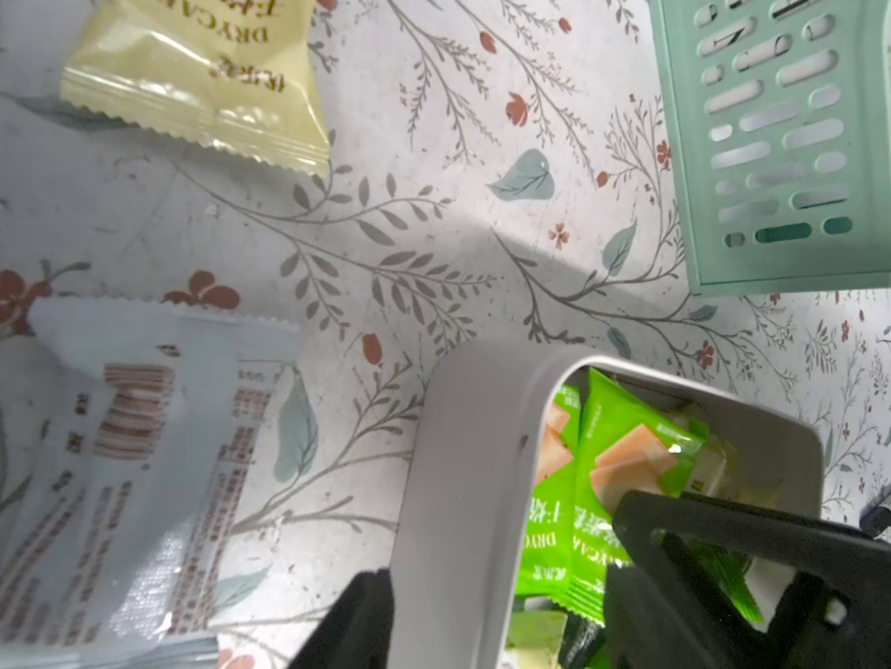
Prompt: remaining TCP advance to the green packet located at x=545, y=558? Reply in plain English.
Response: Only counting the approach direction, the green packet located at x=545, y=558 is forward of the fingertip plane by 4.6 cm.

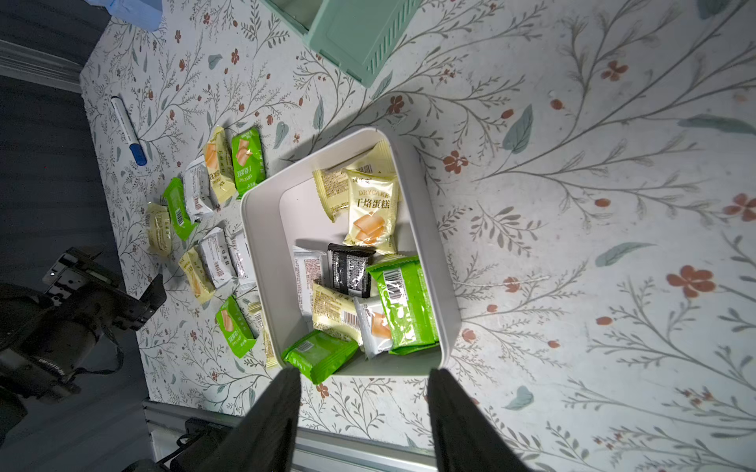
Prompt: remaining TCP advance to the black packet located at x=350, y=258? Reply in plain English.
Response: Only counting the approach direction, the black packet located at x=350, y=258 is forward of the fingertip plane by 16.2 cm.

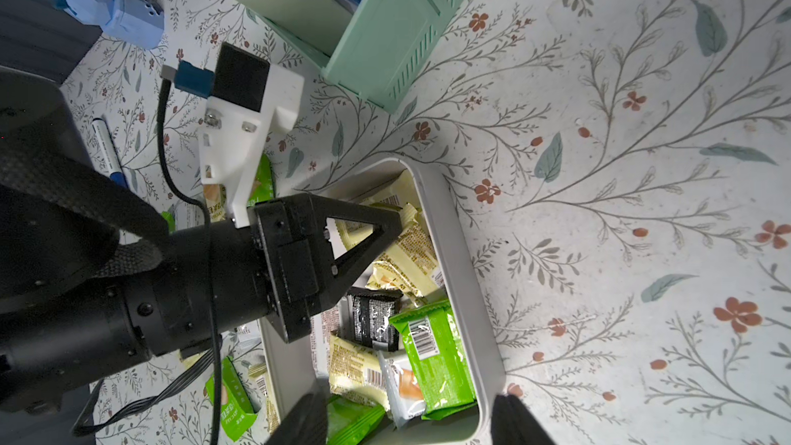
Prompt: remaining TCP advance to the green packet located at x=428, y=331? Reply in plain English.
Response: Only counting the approach direction, the green packet located at x=428, y=331 is forward of the fingertip plane by 11.5 cm.

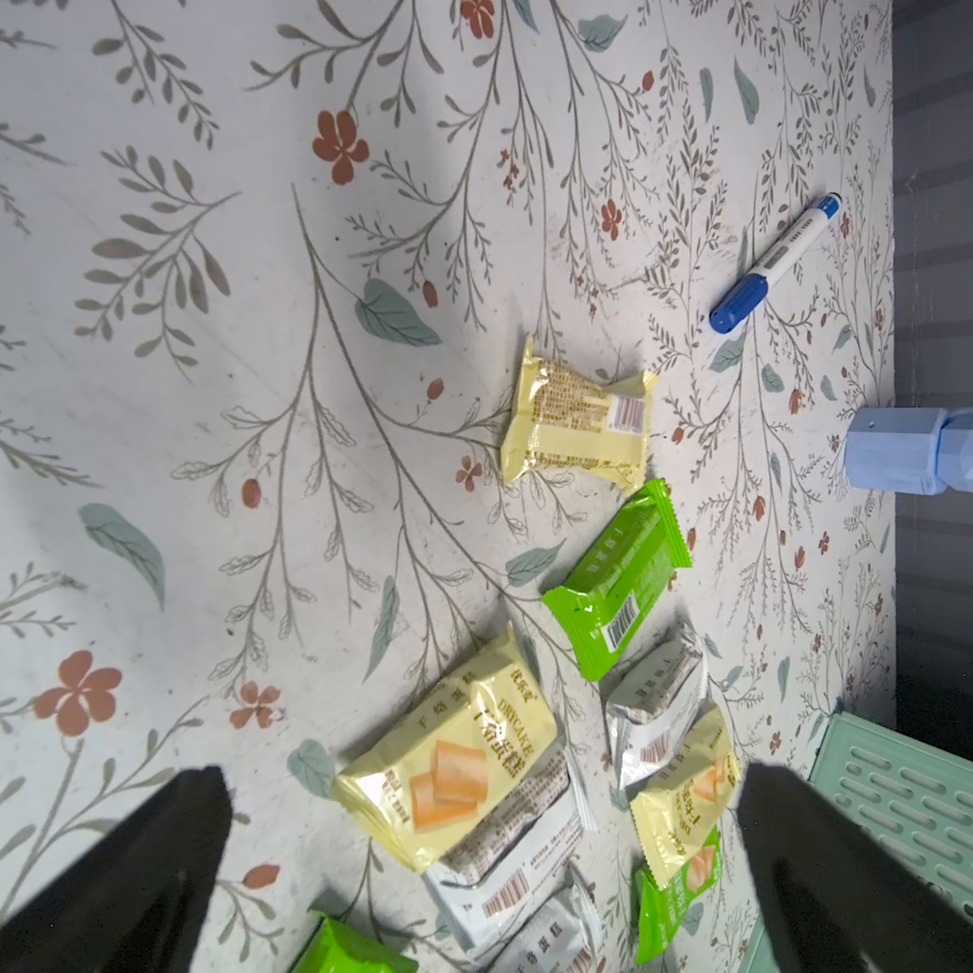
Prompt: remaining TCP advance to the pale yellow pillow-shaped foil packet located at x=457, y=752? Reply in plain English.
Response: Only counting the approach direction, the pale yellow pillow-shaped foil packet located at x=457, y=752 is forward of the fingertip plane by 7.4 cm.

